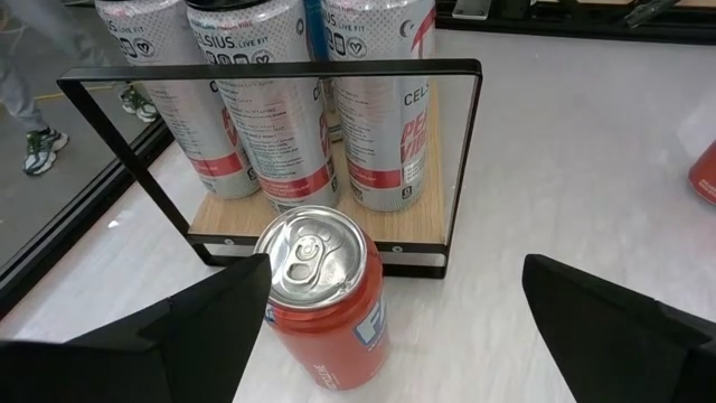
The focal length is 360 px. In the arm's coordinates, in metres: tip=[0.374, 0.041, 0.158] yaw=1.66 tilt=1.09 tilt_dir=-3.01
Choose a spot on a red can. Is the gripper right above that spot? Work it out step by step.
Red can: at (327, 302)
Where the gripper would land: below the image
Offset right in the image ~ -0.027 m
Offset up in the image ~ 0.011 m
Image right, in the arm's axes = (cos(yaw), sin(yaw)) = (cos(1.66), sin(1.66)) = (-0.089, 0.996)
Image up, in the arm's axes = (-sin(yaw), cos(yaw)) = (-0.996, -0.089)
Move = offset right * image right + offset up * image up = -0.027 * (-0.089, 0.996) + 0.011 * (-0.996, -0.089) = (-0.009, -0.028) m
New position = tip + move = (0.374, 0.041) + (-0.009, -0.028) = (0.365, 0.013) m
Distance to move = sqrt((-0.009)**2 + (-0.028)**2) = 0.029 m
Lined up (within 0.02 m)? 0.029 >= 0.02, so no
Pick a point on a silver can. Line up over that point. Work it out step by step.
Silver can: at (148, 24)
Where the gripper would land: below the image
Offset right in the image ~ -0.119 m
Offset up in the image ~ 0.133 m
Image right, in the arm's axes = (cos(yaw), sin(yaw)) = (cos(1.66), sin(1.66)) = (-0.089, 0.996)
Image up, in the arm's axes = (-sin(yaw), cos(yaw)) = (-0.996, -0.089)
Move = offset right * image right + offset up * image up = -0.119 * (-0.089, 0.996) + 0.133 * (-0.996, -0.089) = (-0.122, -0.130) m
New position = tip + move = (0.374, 0.041) + (-0.122, -0.130) = (0.252, -0.089) m
Distance to move = sqrt((-0.122)**2 + (-0.130)**2) = 0.178 m
Lined up before moving (within 0.02 m)? 0.178 >= 0.02, so no
